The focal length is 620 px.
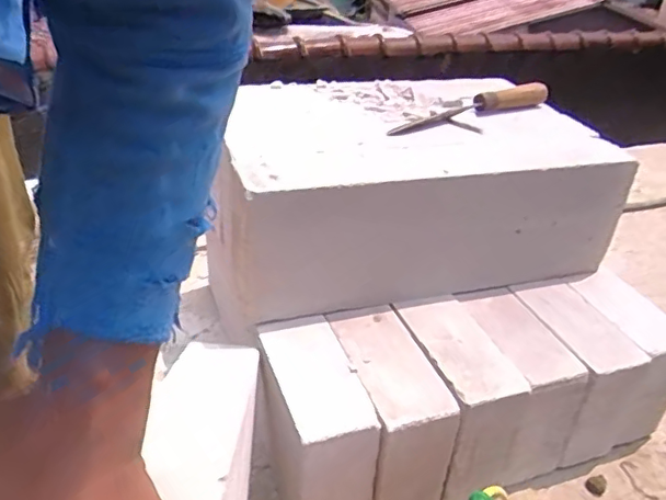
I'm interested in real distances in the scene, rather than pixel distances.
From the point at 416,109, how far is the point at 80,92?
0.794 meters

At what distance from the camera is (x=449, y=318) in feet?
2.911

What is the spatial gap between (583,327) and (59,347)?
0.771 metres

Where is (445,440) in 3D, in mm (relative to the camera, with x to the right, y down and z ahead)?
(141, 239, 777)

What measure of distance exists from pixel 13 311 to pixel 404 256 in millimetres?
558

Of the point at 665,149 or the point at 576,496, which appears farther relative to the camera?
the point at 665,149

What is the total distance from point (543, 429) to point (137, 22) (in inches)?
30.06

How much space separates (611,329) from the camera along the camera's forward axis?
0.900m

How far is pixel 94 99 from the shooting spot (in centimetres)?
29.9

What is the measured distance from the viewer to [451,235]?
91.0 centimetres

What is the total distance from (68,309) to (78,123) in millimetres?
93

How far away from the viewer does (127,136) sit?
11.79 inches

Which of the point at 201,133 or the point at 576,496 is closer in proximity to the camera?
the point at 201,133

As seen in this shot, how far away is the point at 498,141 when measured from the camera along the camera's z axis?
3.120ft

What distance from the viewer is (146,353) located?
0.332m

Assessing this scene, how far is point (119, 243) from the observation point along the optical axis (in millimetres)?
310

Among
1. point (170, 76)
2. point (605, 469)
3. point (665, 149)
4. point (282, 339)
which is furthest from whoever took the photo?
point (665, 149)

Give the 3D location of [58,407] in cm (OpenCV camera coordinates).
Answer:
(-13.8, 7.9, 31.0)

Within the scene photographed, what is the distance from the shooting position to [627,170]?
0.894 meters

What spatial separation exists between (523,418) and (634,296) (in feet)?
1.059

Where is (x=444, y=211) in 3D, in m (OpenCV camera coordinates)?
(0.161, -0.056, 0.893)

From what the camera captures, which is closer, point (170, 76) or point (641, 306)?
point (170, 76)

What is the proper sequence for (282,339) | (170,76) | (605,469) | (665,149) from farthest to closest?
(665,149) > (605,469) > (282,339) > (170,76)
